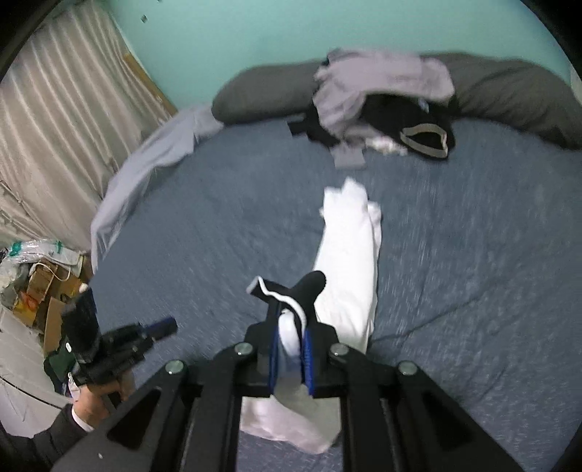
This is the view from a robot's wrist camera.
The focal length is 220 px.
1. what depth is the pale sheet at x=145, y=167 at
90.4 centimeters.
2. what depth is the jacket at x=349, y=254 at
35.5 centimeters.
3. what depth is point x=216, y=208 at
62.3 centimeters.
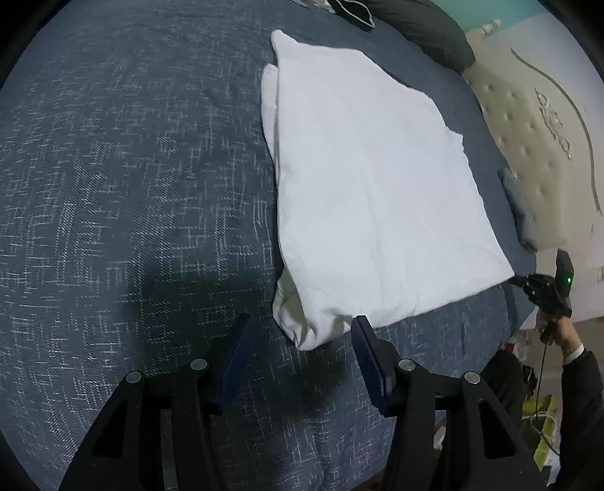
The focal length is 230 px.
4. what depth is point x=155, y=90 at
12.4 centimeters.
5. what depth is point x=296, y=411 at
13.6 centimeters.
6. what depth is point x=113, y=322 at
9.6 centimeters.
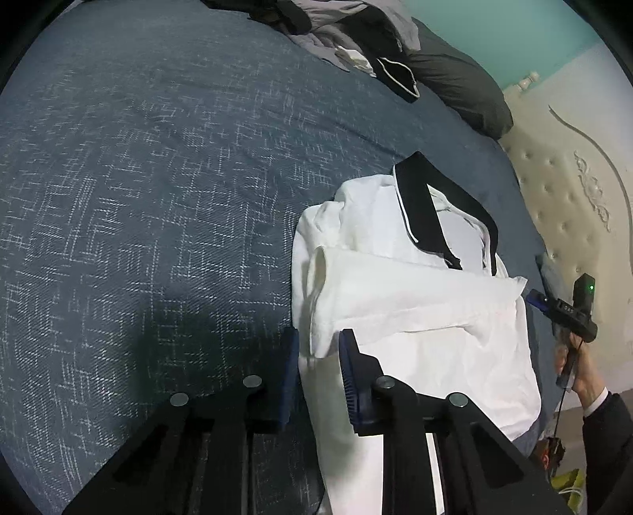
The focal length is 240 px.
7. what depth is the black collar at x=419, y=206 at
22.5 centimeters.
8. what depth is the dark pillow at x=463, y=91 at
63.8 centimeters.
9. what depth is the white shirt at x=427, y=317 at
17.6 centimeters.
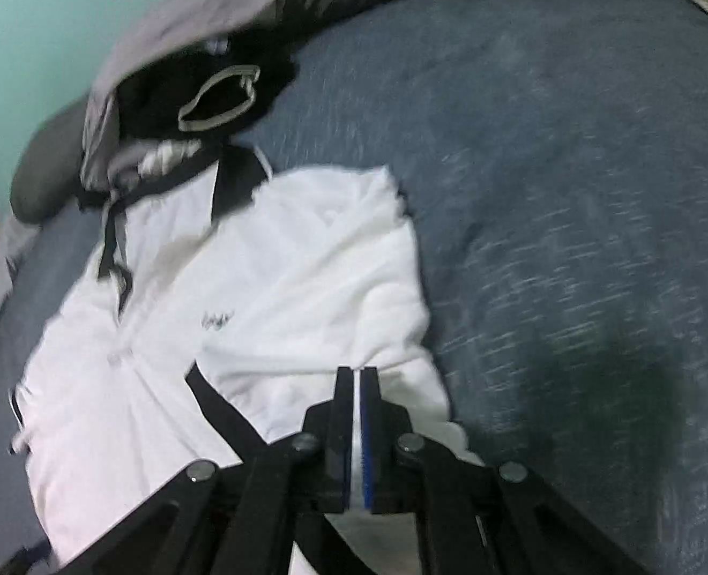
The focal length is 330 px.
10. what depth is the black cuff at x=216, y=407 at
15.3 centimeters.
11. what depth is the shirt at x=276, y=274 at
18.9 centimeters.
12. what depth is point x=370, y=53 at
33.7 centimeters.
